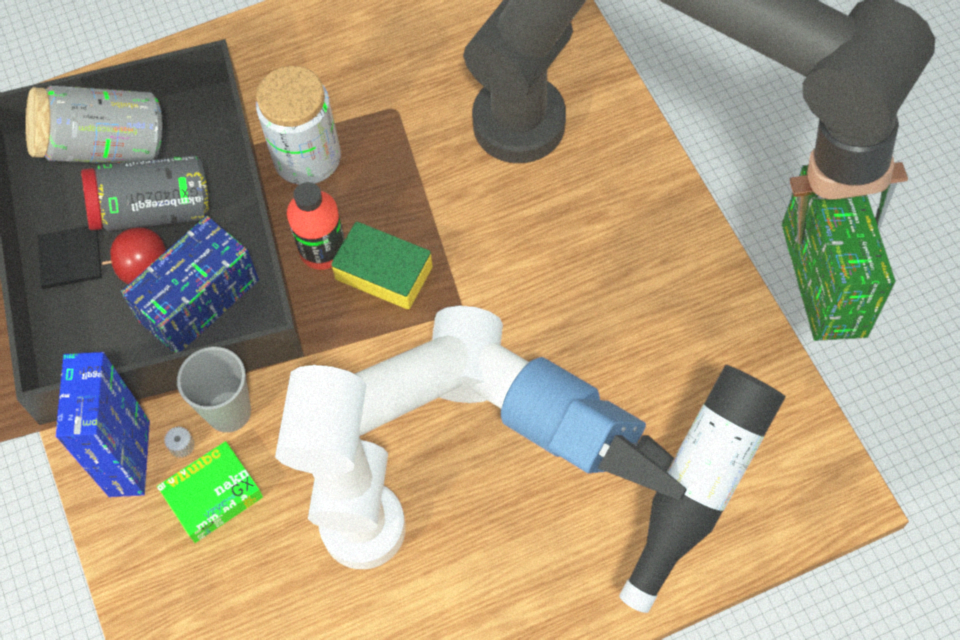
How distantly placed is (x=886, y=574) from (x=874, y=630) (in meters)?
0.092

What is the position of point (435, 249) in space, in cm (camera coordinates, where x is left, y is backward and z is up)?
(5.2, -158.5, 8.2)

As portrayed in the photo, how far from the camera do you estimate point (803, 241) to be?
1.445 metres

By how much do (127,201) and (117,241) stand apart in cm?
4.9

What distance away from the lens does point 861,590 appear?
2116 mm

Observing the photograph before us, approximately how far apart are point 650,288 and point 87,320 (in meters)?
0.644

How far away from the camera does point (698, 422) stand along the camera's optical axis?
47.41 inches

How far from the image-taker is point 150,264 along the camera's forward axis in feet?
5.007

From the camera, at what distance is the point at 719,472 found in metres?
1.188

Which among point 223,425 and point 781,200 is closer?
point 223,425

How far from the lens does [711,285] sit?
155.4 cm

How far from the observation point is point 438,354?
1263mm

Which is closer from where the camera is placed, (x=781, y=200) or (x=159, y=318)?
(x=159, y=318)

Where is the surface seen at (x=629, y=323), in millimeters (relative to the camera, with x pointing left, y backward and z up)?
(-169, -1537, -4)

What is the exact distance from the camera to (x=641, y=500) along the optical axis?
4.745ft

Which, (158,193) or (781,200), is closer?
(158,193)

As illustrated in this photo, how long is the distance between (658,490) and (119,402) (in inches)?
22.06
